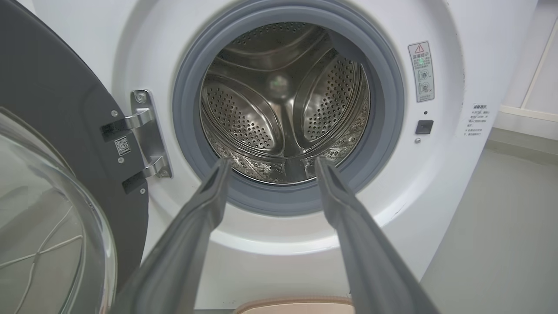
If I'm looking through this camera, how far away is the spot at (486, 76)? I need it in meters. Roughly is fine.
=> 0.27
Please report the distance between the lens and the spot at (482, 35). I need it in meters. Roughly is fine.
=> 0.25
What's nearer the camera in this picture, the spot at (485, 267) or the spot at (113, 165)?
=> spot at (113, 165)
